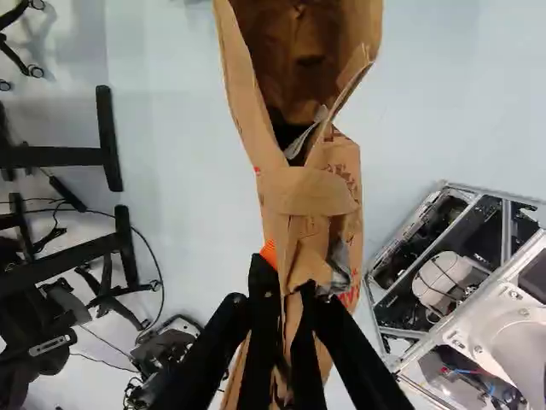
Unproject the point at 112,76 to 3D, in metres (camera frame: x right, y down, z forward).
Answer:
(-0.925, -0.746, 1.084)

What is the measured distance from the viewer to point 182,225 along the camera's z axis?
4.016ft

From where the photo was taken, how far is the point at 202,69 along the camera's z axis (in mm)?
971

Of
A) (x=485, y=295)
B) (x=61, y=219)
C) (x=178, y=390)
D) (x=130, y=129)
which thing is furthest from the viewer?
(x=61, y=219)

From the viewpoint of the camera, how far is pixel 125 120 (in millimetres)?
1130

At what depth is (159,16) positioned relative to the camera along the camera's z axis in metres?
0.95

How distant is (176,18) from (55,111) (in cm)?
102.2

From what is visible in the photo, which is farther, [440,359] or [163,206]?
[163,206]

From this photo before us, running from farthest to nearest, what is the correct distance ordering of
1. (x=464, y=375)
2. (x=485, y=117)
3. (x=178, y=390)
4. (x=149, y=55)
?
(x=149, y=55)
(x=485, y=117)
(x=464, y=375)
(x=178, y=390)

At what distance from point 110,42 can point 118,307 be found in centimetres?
157.7

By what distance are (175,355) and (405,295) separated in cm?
141.3

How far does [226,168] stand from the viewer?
1073 mm

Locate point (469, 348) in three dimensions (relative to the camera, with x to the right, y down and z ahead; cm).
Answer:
(42.3, 30.4, 44.4)

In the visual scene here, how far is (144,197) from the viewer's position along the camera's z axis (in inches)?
48.58

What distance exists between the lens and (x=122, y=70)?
1063 mm

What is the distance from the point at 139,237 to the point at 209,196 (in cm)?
60.9

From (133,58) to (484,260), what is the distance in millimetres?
1705

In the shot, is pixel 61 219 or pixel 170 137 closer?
pixel 170 137

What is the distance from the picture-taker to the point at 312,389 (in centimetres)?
8.1

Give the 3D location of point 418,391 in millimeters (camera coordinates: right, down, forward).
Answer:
(356, 464, 514)

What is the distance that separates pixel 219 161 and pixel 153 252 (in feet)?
2.56

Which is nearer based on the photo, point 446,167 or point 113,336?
point 446,167

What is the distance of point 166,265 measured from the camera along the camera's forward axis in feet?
4.37
